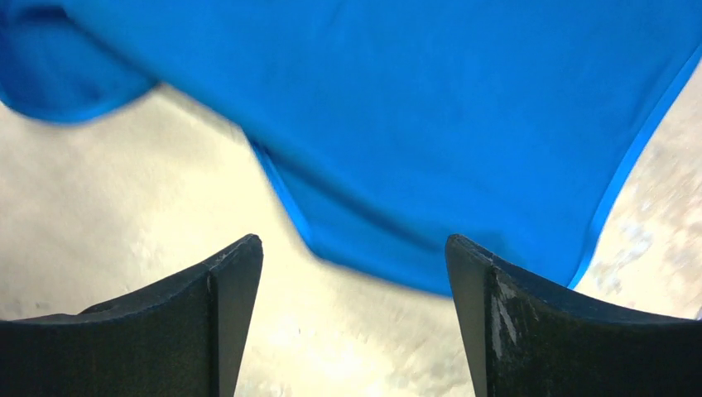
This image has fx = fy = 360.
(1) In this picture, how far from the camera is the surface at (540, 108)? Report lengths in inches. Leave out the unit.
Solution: 10.1
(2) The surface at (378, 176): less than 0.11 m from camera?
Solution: No.
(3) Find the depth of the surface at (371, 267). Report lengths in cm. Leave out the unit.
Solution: 25.1
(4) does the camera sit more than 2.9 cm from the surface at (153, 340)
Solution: Yes.
